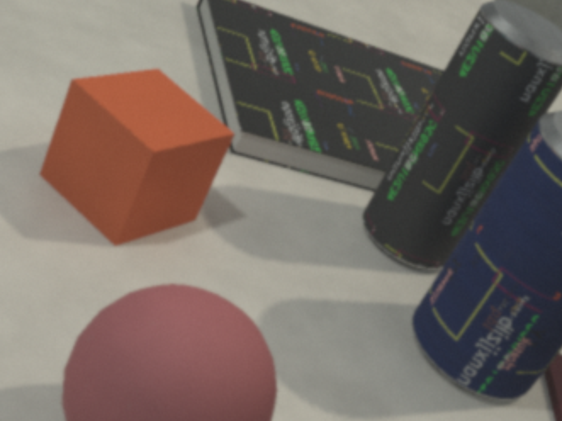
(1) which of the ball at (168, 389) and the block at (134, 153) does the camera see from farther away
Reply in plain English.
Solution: Of the ball at (168, 389) and the block at (134, 153), the more distant from the viewpoint is the block.
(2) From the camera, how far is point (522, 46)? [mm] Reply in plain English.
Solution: Point (522, 46) appears at a camera distance of 423 mm.
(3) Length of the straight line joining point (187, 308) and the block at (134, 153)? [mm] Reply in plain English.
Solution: The block at (134, 153) lies at a distance from point (187, 308) of about 116 mm.
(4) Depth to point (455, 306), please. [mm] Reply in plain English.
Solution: Point (455, 306) lies at roughly 415 mm from the camera.
